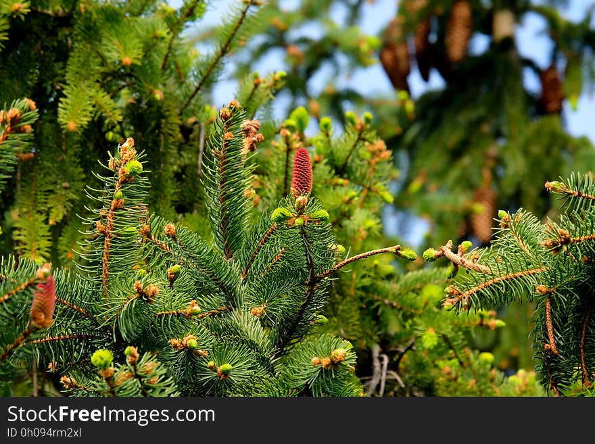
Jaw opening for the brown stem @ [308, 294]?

0.005 m.

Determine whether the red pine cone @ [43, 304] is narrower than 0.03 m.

Yes.

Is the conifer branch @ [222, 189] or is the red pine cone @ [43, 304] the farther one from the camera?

The conifer branch.

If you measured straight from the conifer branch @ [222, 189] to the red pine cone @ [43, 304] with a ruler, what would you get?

0.198 m.

